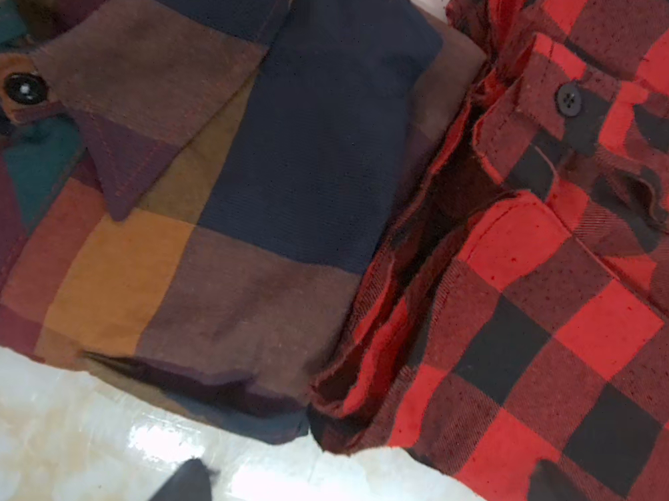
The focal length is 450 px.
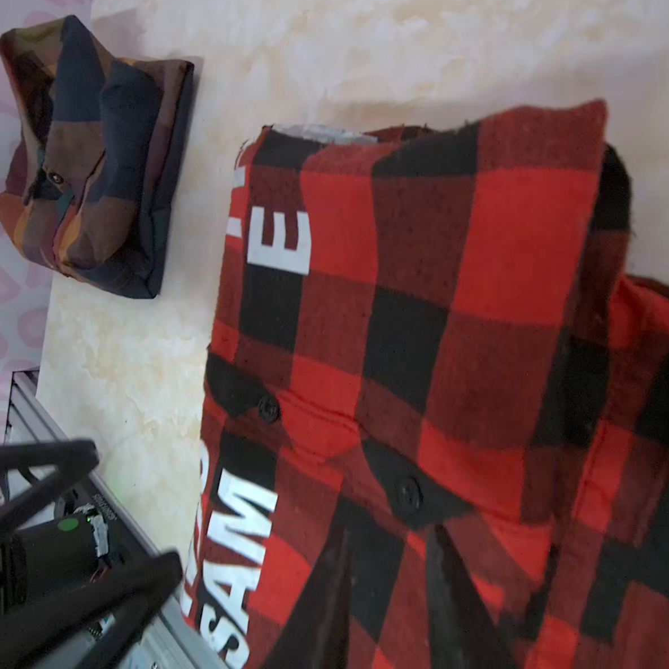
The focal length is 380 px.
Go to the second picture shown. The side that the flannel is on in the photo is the right.
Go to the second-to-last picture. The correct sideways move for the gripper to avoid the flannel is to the right.
